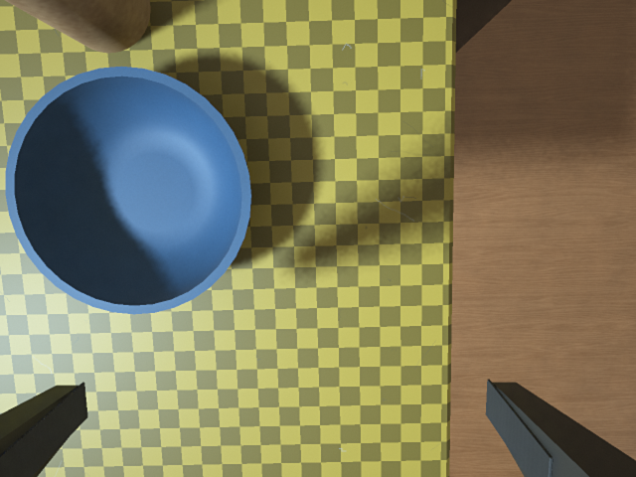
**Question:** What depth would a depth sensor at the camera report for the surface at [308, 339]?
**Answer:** ~18.0 centimeters

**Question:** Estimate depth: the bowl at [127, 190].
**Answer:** ~16.9 centimeters

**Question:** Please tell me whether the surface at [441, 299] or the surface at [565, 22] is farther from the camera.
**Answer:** The surface at [565, 22]

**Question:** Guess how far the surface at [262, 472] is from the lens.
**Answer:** ~18.8 centimeters

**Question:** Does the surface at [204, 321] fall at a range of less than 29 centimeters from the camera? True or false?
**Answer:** True

